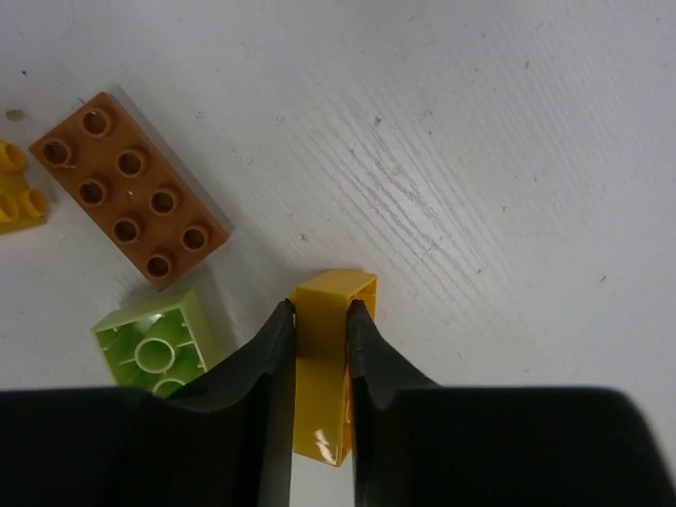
Question: Estimate depth: the surface at <304, 43>. Tell me briefly.
Answer: Looking through the camera, the surface at <304, 43> is about 14.9 cm away.

Question: In this image, is the surface at <542, 251> over 10 cm away from the camera?
Answer: Yes.

Question: Check whether the surface at <499, 56> lies at a greater depth than the surface at <32, 47>.
Answer: Yes.

Question: how far the surface at <49, 312> from the surface at <431, 171>
Tell me briefly.
Answer: The surface at <49, 312> and the surface at <431, 171> sit about 15.6 cm from each other.

